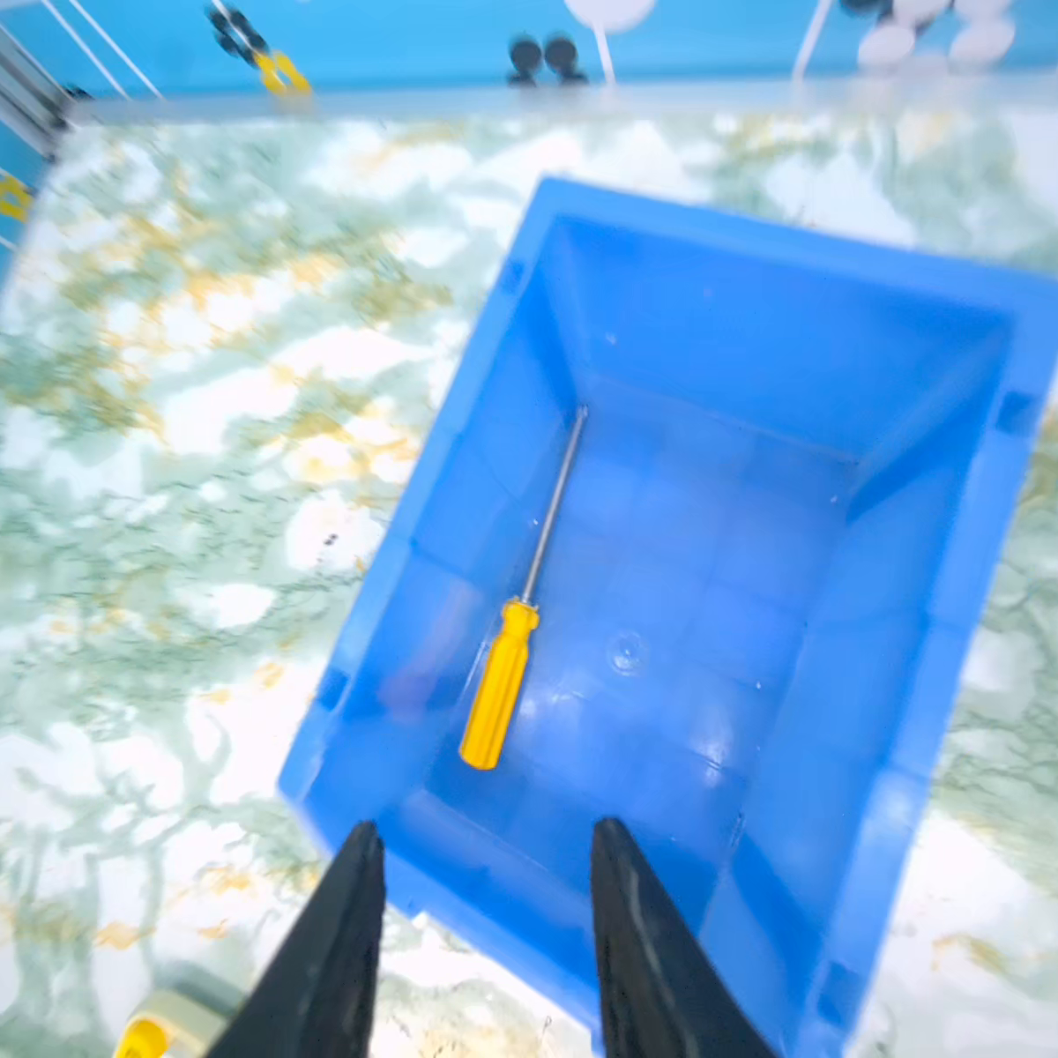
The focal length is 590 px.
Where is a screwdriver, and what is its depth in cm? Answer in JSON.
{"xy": [509, 655], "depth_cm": 26.0}
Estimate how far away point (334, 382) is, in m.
0.33
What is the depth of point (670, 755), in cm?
24.7
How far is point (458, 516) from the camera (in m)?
0.21
